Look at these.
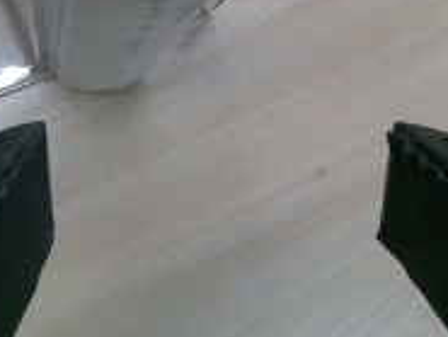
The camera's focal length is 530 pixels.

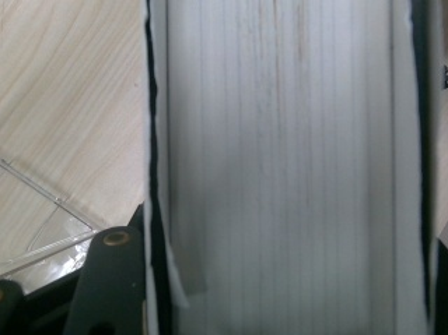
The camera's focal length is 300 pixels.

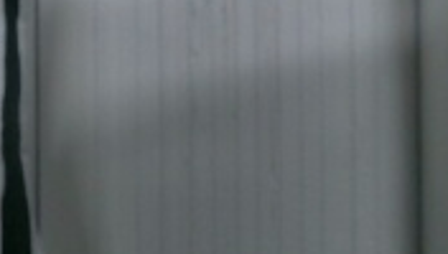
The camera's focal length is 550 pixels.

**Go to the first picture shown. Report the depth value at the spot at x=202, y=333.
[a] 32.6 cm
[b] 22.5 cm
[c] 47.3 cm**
b

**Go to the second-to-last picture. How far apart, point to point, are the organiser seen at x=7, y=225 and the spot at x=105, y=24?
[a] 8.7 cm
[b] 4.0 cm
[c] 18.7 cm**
c

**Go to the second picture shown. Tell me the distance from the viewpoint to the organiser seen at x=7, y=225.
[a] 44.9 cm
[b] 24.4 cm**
b

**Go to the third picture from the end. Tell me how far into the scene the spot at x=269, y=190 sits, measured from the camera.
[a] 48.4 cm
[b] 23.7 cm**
b

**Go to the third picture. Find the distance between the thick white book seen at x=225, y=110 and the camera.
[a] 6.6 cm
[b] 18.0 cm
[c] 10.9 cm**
a

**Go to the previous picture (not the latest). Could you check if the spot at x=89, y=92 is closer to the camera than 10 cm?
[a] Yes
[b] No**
b

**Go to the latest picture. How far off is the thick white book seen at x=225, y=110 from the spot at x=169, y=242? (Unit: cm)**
1.7 cm

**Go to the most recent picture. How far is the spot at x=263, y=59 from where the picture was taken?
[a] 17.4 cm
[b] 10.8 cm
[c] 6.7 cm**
c

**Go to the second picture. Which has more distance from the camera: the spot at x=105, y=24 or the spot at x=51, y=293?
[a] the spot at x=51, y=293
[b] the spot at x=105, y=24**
b

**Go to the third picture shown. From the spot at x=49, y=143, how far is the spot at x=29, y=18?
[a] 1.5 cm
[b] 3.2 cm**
a

